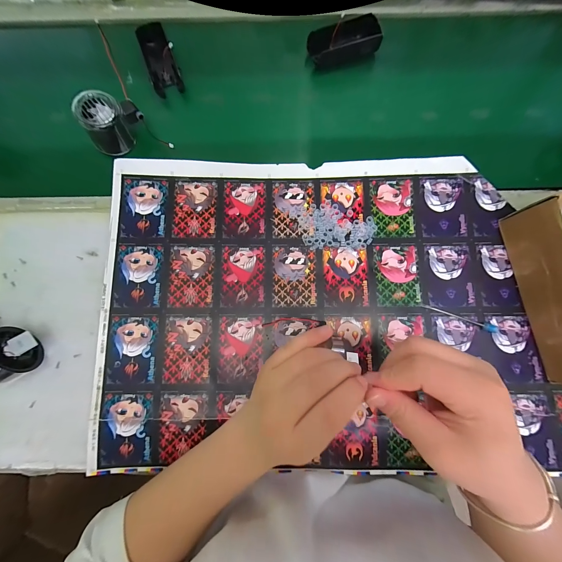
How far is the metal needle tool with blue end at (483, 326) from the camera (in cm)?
31.2
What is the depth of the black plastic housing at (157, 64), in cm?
38.5
